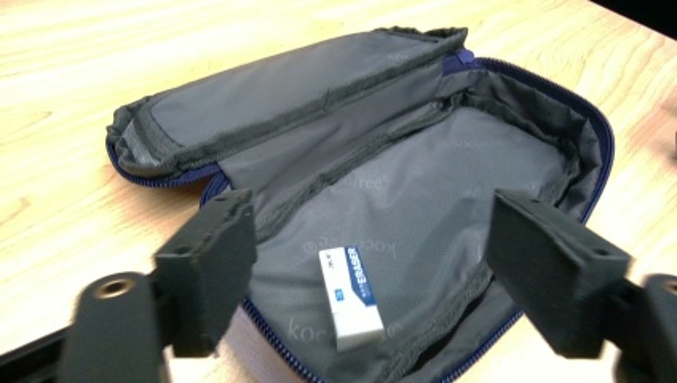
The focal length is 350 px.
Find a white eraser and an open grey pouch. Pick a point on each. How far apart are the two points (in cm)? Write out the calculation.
White eraser: at (352, 297), depth ≈ 13.6 cm
Open grey pouch: at (415, 198), depth ≈ 19.0 cm
Gap in the image plane ≈ 5.3 cm
Depth gap = 19.0 - 13.6 = 5.4 cm
Straight-line distance = √(gap in the image plane² + depth gap²) = √(5.3² + 5.4²) = 7.6 cm
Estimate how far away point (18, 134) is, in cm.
19.8
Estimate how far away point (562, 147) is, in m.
0.212
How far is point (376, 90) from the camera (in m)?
0.192
